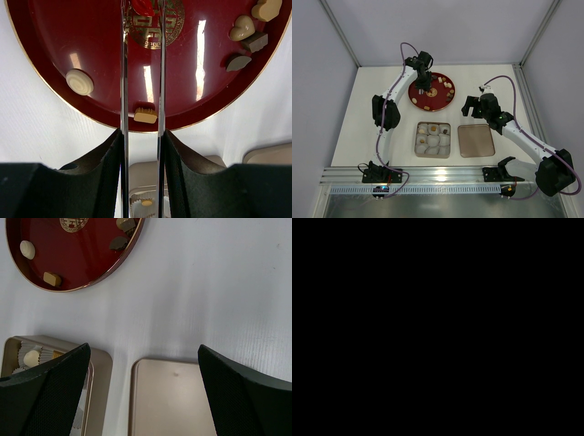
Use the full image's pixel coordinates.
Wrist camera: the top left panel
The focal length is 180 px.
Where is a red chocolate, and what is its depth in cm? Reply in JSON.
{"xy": [142, 7], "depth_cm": 19.9}
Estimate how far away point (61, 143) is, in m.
0.294
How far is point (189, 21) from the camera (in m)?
0.214
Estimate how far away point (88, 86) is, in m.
0.234
